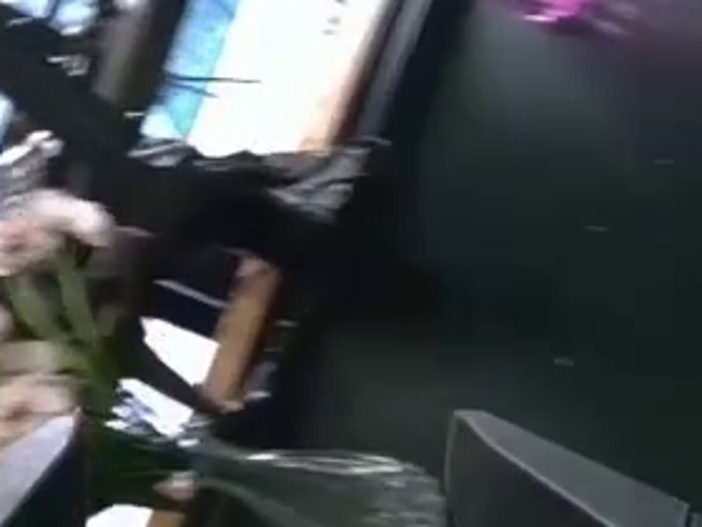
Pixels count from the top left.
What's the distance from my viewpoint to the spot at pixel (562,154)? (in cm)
Around 50.1 centimetres.
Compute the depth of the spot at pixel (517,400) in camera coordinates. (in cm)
It's roughly 45.1 centimetres from the lens.
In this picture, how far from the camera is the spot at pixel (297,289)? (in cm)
The depth is 65.4 centimetres.
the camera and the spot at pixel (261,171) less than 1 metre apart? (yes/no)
yes
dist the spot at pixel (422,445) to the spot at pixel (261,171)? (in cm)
The distance is about 24.8 centimetres.
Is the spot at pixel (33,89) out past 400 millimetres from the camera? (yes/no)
yes
